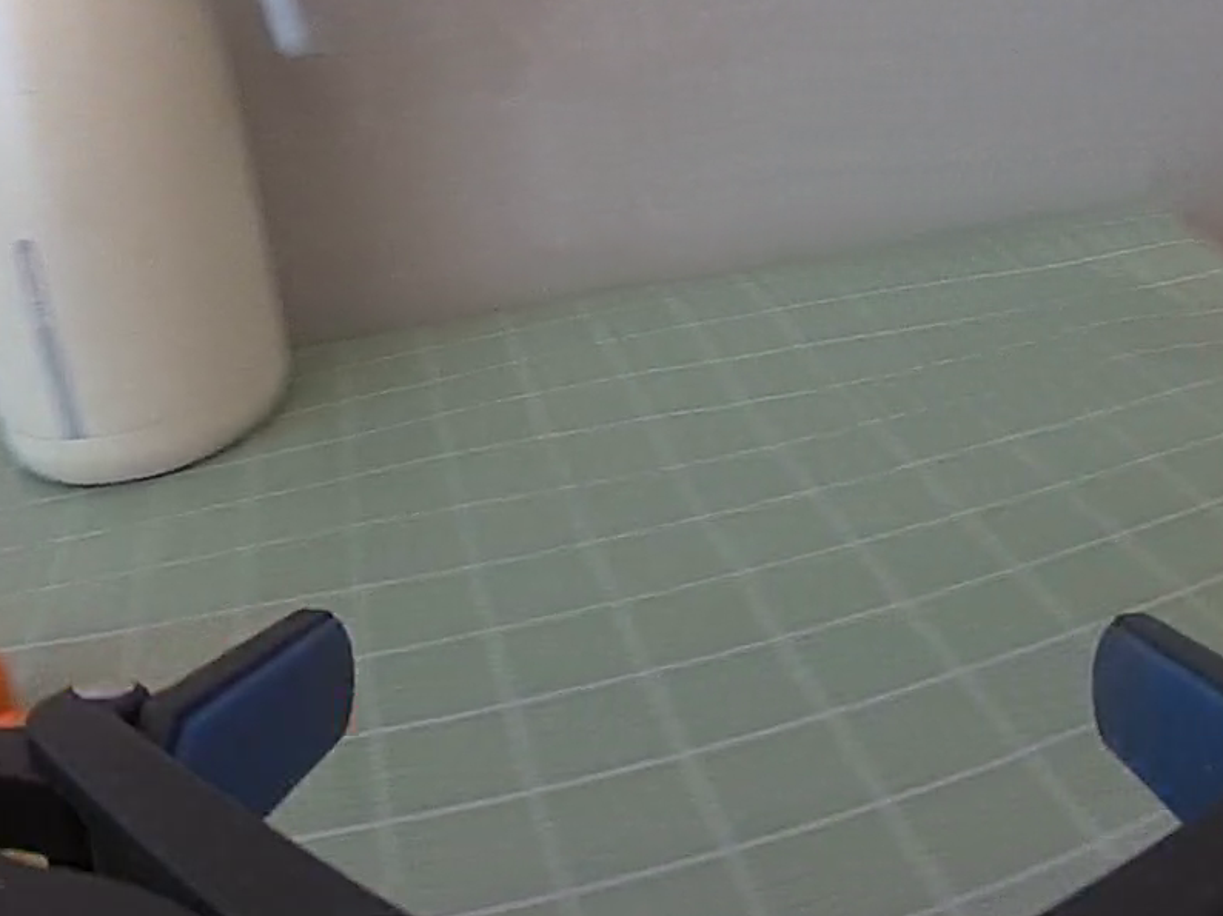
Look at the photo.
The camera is 19.6cm above the table.
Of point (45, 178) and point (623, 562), point (623, 562) is lower.
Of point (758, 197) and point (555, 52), point (758, 197) is lower.
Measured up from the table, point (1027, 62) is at 8.2cm.
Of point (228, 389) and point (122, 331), point (122, 331) is higher.
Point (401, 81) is 11.0cm above the table.
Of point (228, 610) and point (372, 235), point (228, 610) is lower.
